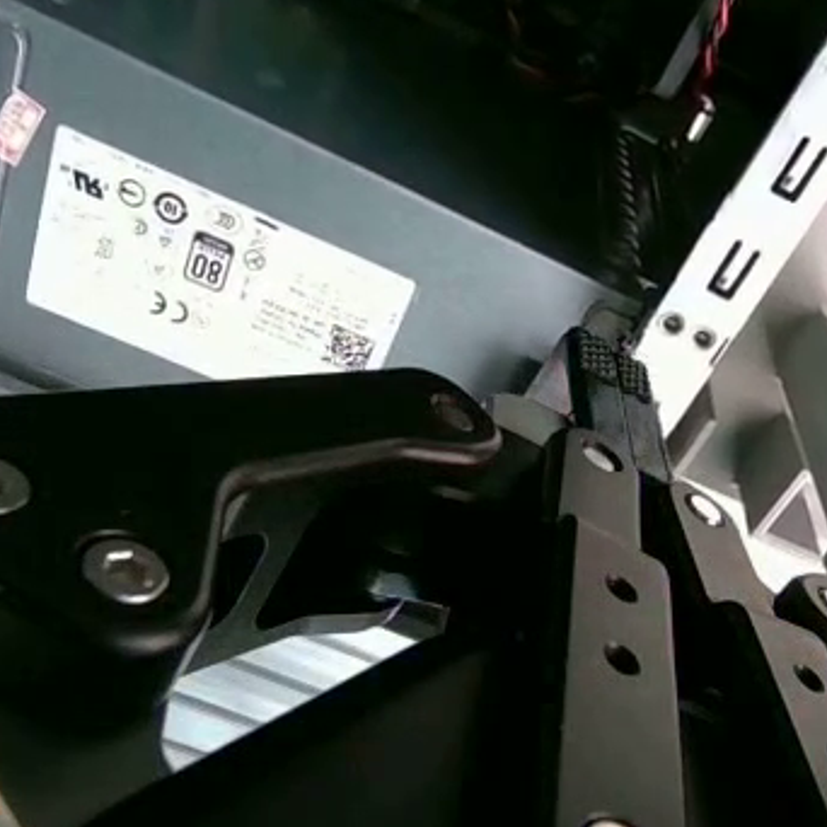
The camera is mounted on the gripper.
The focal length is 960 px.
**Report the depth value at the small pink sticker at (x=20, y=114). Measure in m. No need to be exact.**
0.19 m

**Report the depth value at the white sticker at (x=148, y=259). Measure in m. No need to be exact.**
0.20 m

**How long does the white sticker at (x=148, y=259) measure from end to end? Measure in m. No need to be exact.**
0.08 m

